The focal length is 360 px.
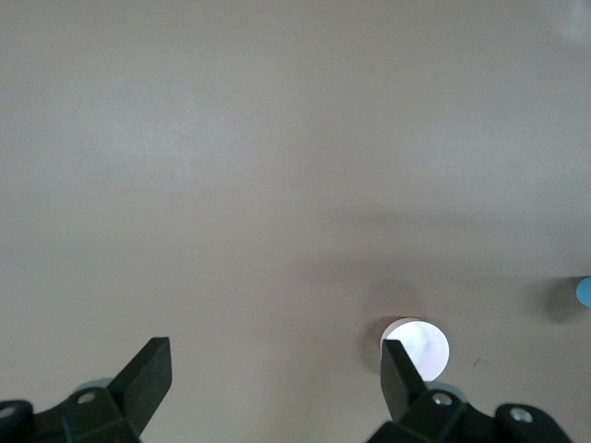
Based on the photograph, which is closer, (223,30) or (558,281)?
(223,30)

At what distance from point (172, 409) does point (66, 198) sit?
41.4cm

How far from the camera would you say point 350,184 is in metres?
0.60

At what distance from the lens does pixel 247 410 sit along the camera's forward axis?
0.65 m

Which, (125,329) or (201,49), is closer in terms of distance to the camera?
(201,49)

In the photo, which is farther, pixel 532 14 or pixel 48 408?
pixel 48 408

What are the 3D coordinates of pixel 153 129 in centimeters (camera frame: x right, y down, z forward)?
(-23.5, -15.6, 57.9)

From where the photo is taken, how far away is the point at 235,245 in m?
0.61

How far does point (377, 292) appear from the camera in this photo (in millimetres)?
633

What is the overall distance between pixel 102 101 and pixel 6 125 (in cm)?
15.7

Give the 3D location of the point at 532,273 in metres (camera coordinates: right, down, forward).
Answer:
(0.422, 0.087, 0.640)

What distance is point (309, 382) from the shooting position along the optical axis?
0.65 m

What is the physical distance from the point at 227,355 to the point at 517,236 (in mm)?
557

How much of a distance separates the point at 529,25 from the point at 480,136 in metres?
0.19

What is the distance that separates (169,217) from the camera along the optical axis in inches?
23.61

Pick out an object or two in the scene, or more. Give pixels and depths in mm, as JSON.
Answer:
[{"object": "pink bowl", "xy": [423, 343], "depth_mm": 634}]

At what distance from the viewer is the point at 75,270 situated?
605 millimetres

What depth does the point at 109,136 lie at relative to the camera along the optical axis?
1.896ft
